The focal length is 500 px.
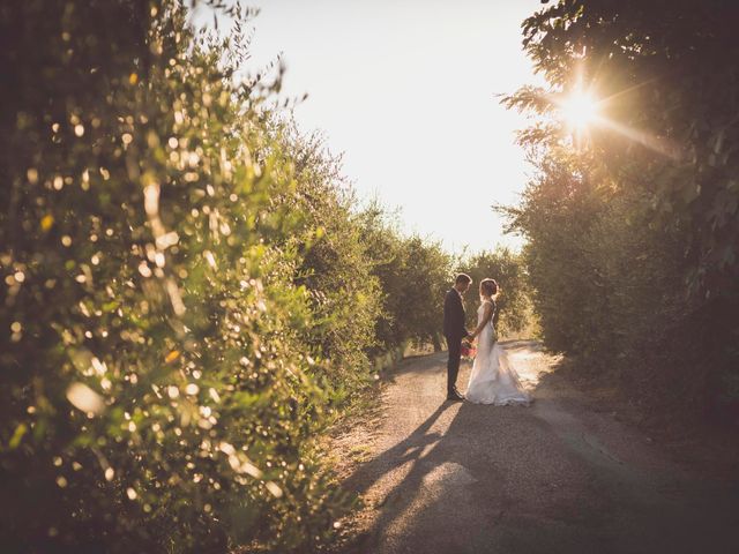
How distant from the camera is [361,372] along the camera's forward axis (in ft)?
41.1

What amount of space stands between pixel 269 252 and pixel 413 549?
3.13 m

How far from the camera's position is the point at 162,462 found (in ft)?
8.42

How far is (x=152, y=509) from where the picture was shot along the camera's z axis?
3555 mm

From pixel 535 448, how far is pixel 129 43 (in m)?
7.23

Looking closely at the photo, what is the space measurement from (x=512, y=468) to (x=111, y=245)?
606cm

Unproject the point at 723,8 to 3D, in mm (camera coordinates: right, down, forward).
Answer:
(3628, -2752, 5090)

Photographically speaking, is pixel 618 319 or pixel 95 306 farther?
pixel 618 319

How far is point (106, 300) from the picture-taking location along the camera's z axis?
230 centimetres

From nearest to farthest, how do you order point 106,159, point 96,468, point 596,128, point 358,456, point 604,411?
1. point 106,159
2. point 96,468
3. point 596,128
4. point 358,456
5. point 604,411

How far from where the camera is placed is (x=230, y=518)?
3604 mm

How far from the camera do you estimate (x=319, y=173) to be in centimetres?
1363

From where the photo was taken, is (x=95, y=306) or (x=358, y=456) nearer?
(x=95, y=306)

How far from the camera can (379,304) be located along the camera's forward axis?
60.1ft

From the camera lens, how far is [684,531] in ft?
16.0

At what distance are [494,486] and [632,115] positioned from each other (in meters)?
4.91

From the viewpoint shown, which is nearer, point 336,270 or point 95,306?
point 95,306

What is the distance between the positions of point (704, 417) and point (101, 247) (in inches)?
370

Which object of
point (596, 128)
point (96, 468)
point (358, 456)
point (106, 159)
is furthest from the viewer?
point (358, 456)

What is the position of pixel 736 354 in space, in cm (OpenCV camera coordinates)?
(537, 114, 727)

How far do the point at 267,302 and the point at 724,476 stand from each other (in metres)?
6.54

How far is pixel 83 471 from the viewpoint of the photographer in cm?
263

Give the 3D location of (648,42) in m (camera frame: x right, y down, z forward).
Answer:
(3.40, -2.87, 6.05)
